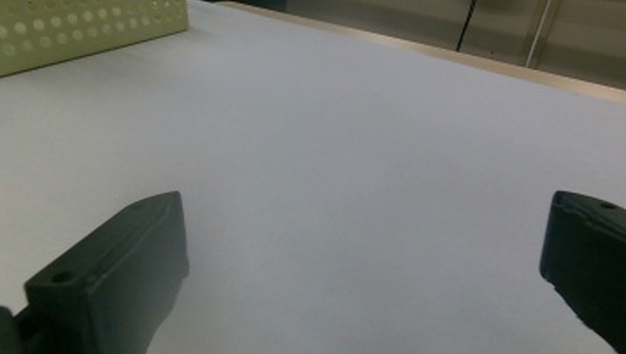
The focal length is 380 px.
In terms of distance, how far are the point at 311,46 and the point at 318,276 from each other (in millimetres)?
331

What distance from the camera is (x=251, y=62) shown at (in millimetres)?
401

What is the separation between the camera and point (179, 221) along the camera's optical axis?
0.295 feet

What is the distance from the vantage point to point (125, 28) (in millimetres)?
423

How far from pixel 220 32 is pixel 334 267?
0.391 metres

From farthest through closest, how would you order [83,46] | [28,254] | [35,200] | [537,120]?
[83,46] → [537,120] → [35,200] → [28,254]

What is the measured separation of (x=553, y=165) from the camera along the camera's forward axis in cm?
25.3

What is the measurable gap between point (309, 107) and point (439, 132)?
0.106 meters

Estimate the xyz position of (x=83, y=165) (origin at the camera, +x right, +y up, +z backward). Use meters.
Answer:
(-0.148, 0.007, -0.251)

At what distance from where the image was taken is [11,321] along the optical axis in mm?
52

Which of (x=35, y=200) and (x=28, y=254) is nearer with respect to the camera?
(x=28, y=254)

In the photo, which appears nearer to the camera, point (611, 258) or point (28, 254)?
point (611, 258)

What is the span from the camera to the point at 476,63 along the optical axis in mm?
468

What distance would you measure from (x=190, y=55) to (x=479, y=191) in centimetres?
33.0

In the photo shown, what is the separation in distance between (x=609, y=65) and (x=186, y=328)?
153.3cm

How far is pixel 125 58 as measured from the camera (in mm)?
405

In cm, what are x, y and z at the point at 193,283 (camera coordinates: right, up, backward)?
(-5.5, -4.9, -17.7)

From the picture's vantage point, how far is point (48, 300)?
0.057 meters

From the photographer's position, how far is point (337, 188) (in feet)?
0.755

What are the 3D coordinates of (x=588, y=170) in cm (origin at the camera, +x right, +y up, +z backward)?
(18.6, 0.4, -24.8)

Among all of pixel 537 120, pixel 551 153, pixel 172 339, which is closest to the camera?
pixel 172 339

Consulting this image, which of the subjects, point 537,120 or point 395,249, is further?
point 537,120

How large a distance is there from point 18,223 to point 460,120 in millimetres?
300
